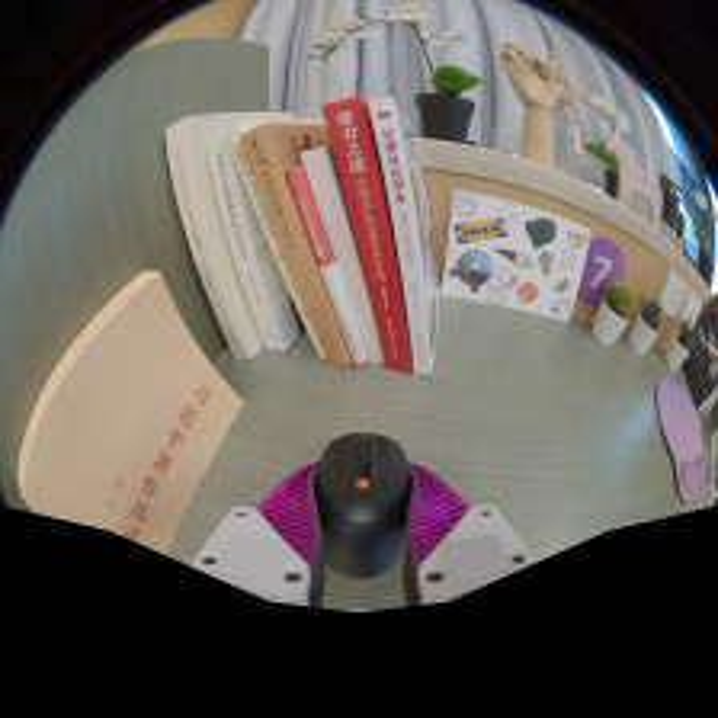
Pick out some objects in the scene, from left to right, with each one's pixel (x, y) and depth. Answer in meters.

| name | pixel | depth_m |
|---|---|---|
| white book | [190, 174] | 0.156 |
| white book | [245, 235] | 0.212 |
| brown book | [270, 149] | 0.144 |
| white book | [322, 174] | 0.163 |
| red book | [350, 133] | 0.136 |
| white book | [402, 174] | 0.151 |

